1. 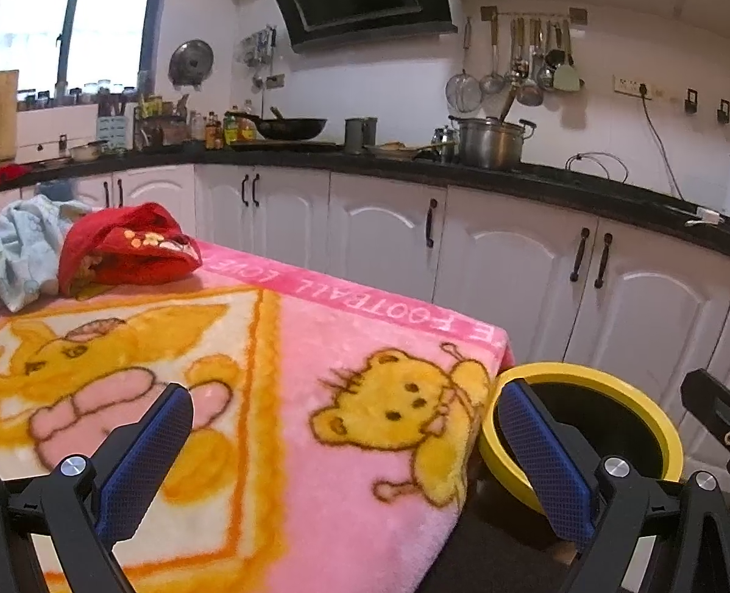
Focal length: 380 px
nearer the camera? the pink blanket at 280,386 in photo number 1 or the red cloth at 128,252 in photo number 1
The pink blanket.
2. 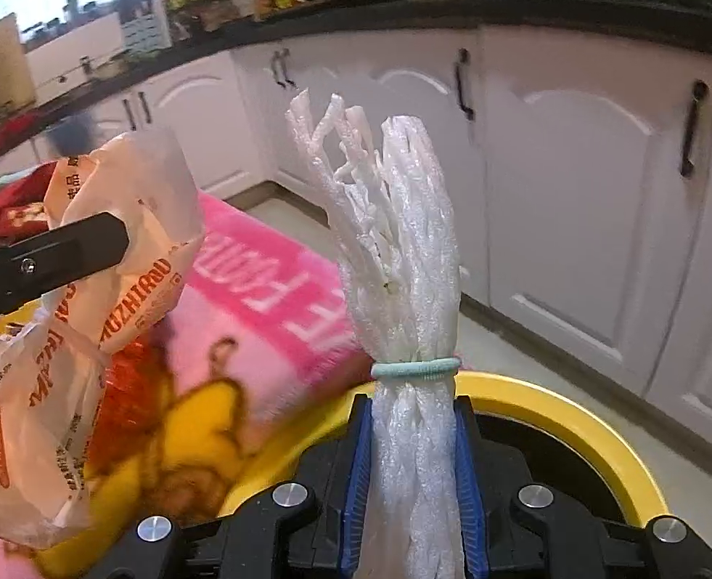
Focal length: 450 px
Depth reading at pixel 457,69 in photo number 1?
Roughly 1.284 m.
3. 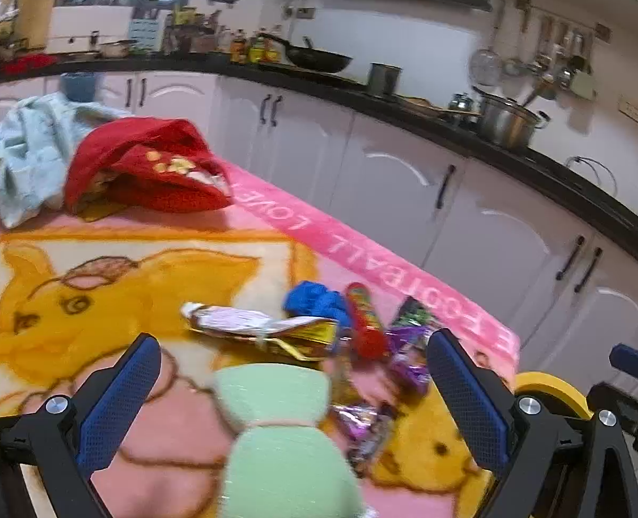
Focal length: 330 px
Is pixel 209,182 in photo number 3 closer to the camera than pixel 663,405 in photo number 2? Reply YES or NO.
YES.
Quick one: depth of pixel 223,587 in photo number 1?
Roughly 0.142 m.
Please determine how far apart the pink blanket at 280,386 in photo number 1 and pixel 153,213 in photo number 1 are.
Roughly 0.379 m.
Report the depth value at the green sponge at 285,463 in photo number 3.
Roughly 0.155 m.
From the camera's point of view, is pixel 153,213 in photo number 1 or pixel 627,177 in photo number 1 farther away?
Pixel 627,177 in photo number 1.
